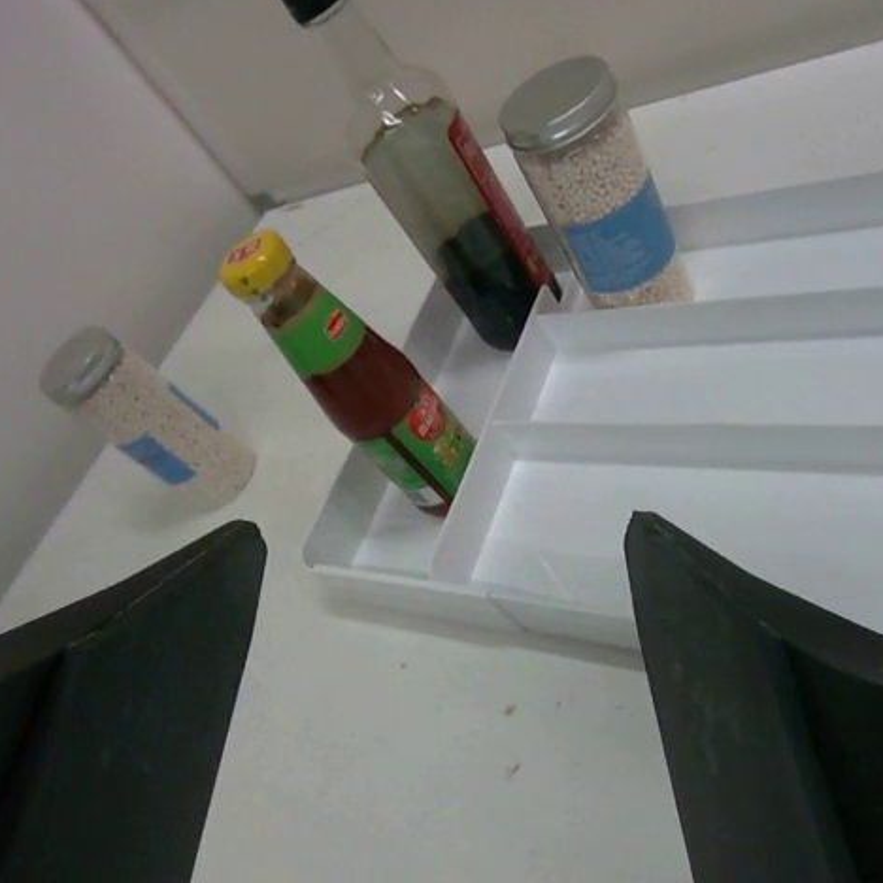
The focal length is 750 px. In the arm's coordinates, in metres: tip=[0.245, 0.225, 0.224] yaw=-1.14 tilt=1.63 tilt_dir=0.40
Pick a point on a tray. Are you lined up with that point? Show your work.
Tray: pixel (865, 368)
Where the gripper would land if lowered vertically: (726, 812)
Offset right in the image ≈ 0.117 m
Offset up in the image ≈ 0.182 m
Image right, in the arm's axes = (cos(yaw), sin(yaw)) = (cos(-1.14), sin(-1.14)) = (0.418, -0.909)
Image up, in the arm's axes = (-sin(yaw), cos(yaw)) = (0.909, 0.418)
Move = offset right × image right + offset up × image up = 0.117 × (0.418, -0.909) + 0.182 × (0.909, 0.418) = (0.214, -0.030) m
Target = tip + move = (0.245, 0.225) + (0.214, -0.030) = (0.459, 0.195) m
Length of the move = √(0.214² + (-0.030)²) = 0.216 m
Lined up (within 0.02 m)? 0.216 ≥ 0.02, so no
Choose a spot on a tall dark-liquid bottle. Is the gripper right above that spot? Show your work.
Tall dark-liquid bottle: pixel (423, 161)
Where the gripper would land if lowered vertically: (726, 812)
Offset right in the image ≈ -0.045 m
Offset up in the image ≈ 0.293 m
Image right, in the arm's axes = (cos(yaw), sin(yaw)) = (cos(-1.14), sin(-1.14)) = (0.418, -0.909)
Image up, in the arm's axes = (-sin(yaw), cos(yaw)) = (0.909, 0.418)
Move = offset right × image right + offset up × image up = -0.045 × (0.418, -0.909) + 0.293 × (0.909, 0.418) = (0.248, 0.163) m
Target = tip + move = (0.245, 0.225) + (0.248, 0.163) = (0.493, 0.388) m
Length of the move = √(0.248² + 0.163²) = 0.297 m
Lined up (within 0.02 m)? 0.297 ≥ 0.02, so no
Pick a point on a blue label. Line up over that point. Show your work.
Blue label: pixel (621, 249)
Where the gripper would land if lowered vertically: (726, 812)
Offset right in the image ≈ 0.030 m (as if seen from straight overhead; perspective puts the point's pixel left of the landing spot)
Offset up in the image ≈ 0.252 m
Image right, in the arm's axes = (cos(yaw), sin(yaw)) = (cos(-1.14), sin(-1.14)) = (0.418, -0.909)
Image up, in the arm's axes = (-sin(yaw), cos(yaw)) = (0.909, 0.418)
Move = offset right × image right + offset up × image up = 0.030 × (0.418, -0.909) + 0.252 × (0.909, 0.418) = (0.242, 0.078) m
Target = tip + move = (0.245, 0.225) + (0.242, 0.078) = (0.487, 0.303) m
Length of the move = √(0.242² + 0.078²) = 0.254 m
Lined up already (within 0.02 m)? 0.254 ≥ 0.02, so no
